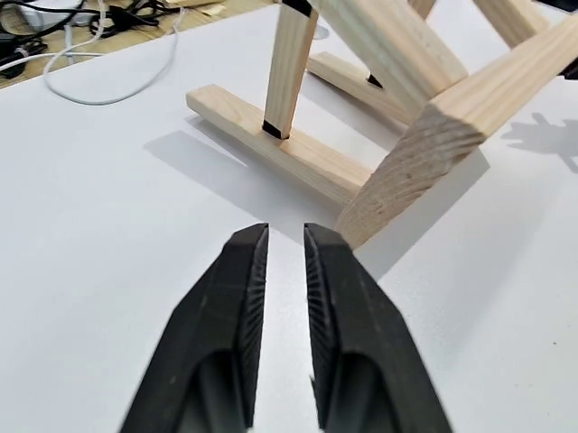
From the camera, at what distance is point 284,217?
229 mm

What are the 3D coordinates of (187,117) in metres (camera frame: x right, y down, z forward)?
(-0.105, -0.112, 0.290)

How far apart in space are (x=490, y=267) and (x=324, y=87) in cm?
25.7

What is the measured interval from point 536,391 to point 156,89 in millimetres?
424

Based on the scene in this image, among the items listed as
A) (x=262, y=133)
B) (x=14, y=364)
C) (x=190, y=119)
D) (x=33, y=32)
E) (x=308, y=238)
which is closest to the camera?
(x=308, y=238)

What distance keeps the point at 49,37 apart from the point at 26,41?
28mm

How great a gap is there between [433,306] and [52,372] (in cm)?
24.6

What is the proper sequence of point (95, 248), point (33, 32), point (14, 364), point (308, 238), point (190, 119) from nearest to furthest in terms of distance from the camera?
point (308, 238) < point (14, 364) < point (95, 248) < point (190, 119) < point (33, 32)

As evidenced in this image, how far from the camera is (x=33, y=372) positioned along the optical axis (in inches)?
6.15

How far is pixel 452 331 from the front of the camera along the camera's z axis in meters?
0.188

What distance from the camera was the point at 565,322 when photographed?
19.7 centimetres

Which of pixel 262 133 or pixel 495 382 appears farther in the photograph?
pixel 262 133

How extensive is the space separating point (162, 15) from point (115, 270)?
44.3cm

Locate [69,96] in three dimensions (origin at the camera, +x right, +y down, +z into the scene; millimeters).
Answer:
(-233, -136, 293)

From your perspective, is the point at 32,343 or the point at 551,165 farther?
the point at 551,165

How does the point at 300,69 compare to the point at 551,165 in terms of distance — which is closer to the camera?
the point at 300,69

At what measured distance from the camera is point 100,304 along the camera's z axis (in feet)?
0.590

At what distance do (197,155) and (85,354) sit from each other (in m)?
0.176

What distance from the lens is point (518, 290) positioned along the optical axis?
20.9cm

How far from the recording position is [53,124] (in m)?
0.268

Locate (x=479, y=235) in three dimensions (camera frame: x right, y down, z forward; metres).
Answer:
(0.164, 0.011, 0.234)

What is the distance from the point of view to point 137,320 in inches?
6.94

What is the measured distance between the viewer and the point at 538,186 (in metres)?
0.273
